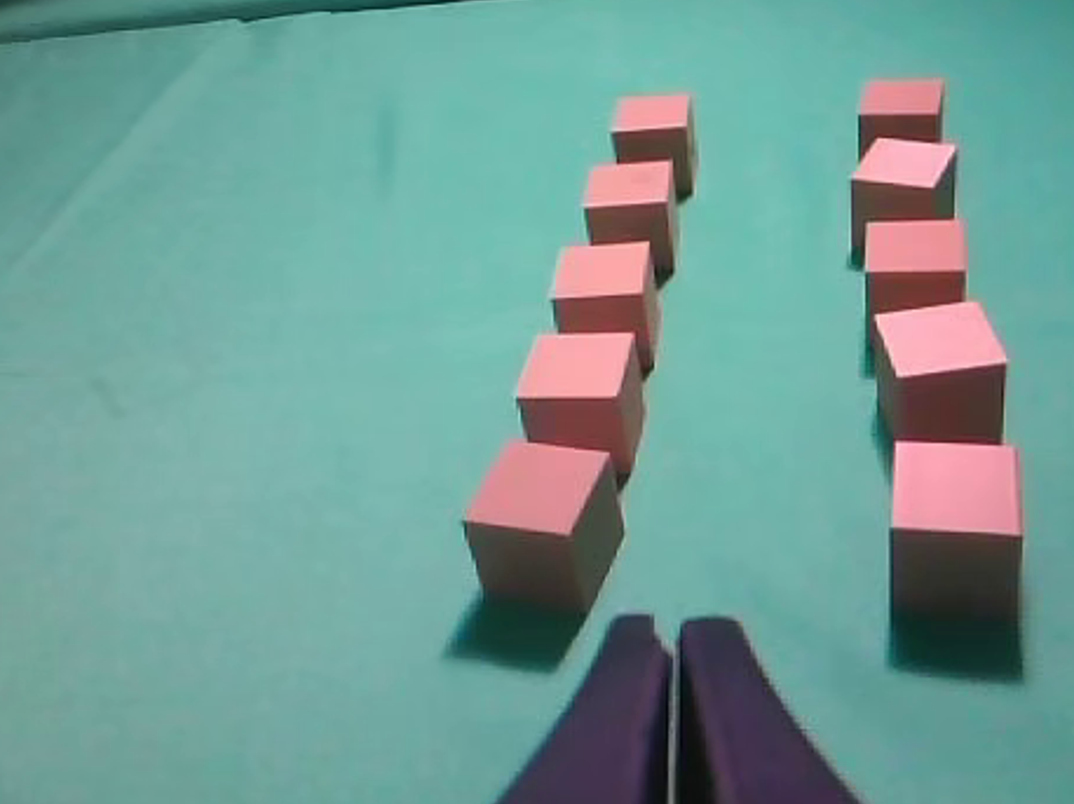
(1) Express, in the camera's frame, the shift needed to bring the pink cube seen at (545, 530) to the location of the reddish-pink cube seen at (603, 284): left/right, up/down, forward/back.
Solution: 0.009 m right, 0.065 m up and 0.089 m forward
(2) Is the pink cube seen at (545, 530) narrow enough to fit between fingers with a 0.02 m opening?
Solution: no
